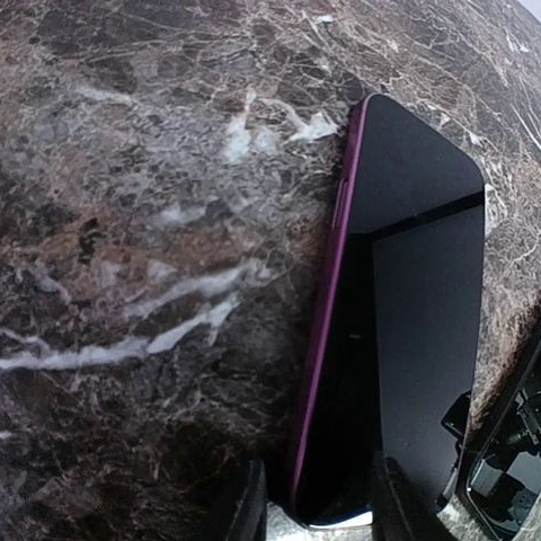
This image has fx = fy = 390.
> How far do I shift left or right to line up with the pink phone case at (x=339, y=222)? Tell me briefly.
6 millimetres to the right, roughly.
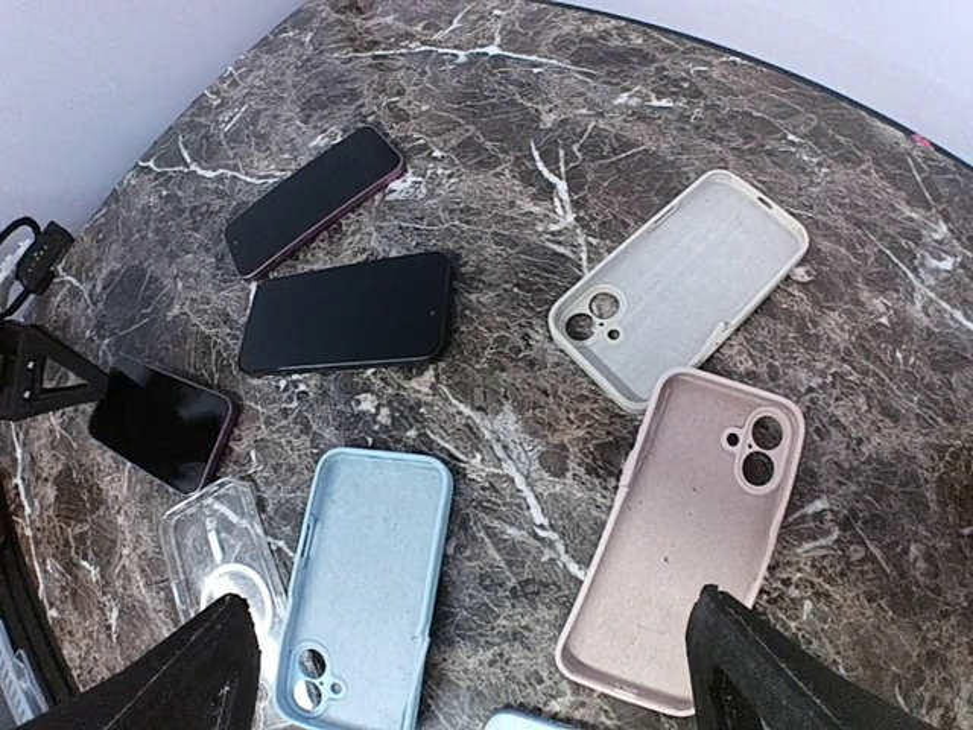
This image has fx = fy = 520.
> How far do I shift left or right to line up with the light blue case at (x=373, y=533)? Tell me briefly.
51 millimetres to the left, roughly.
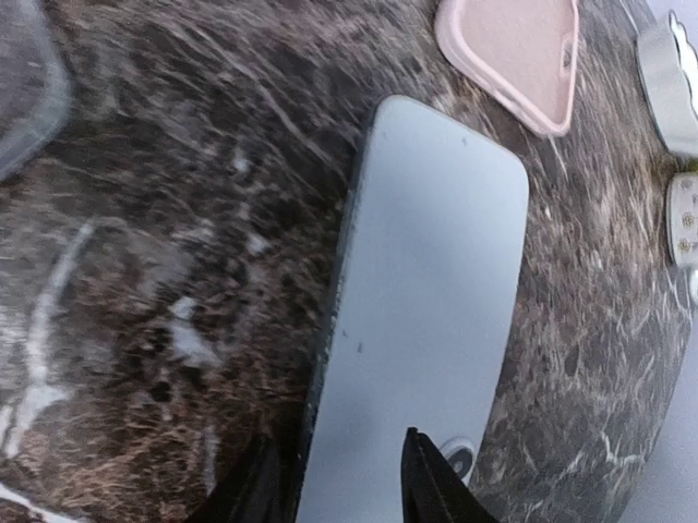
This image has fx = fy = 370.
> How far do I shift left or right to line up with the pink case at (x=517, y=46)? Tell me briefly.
75 millimetres to the right, roughly.
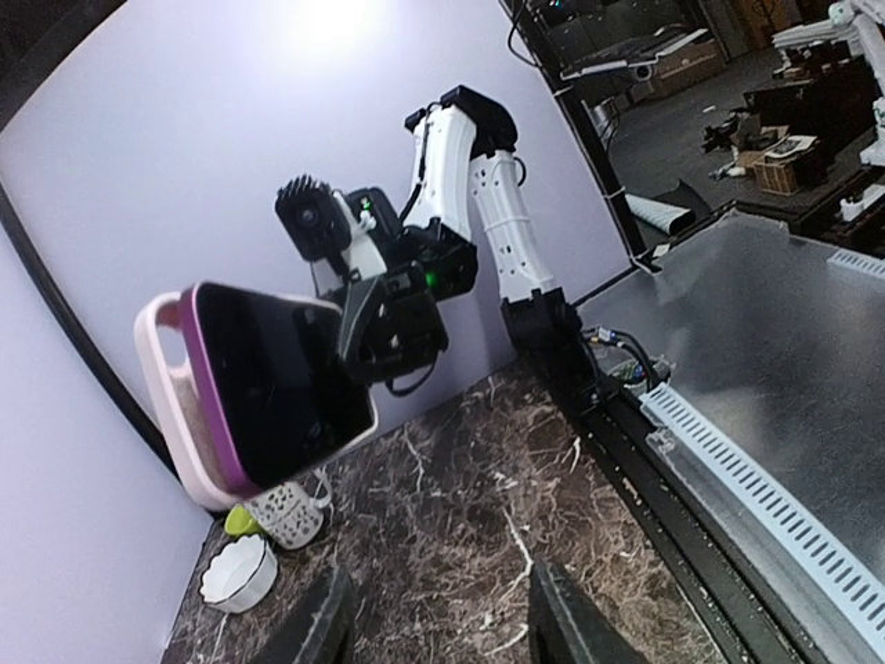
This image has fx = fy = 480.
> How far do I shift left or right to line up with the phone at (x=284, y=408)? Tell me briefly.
57 millimetres to the left, roughly.
